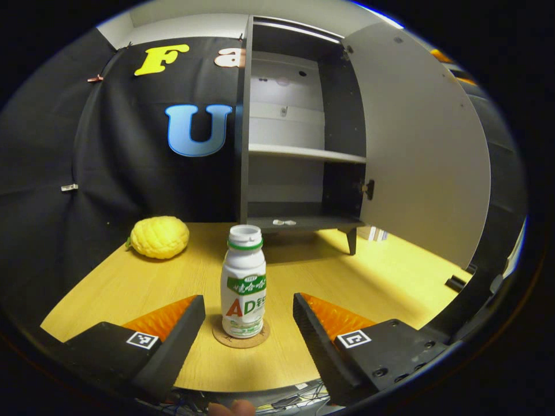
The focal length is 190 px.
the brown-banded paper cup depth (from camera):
No brown-banded paper cup in view
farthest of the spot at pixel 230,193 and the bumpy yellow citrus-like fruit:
The spot at pixel 230,193
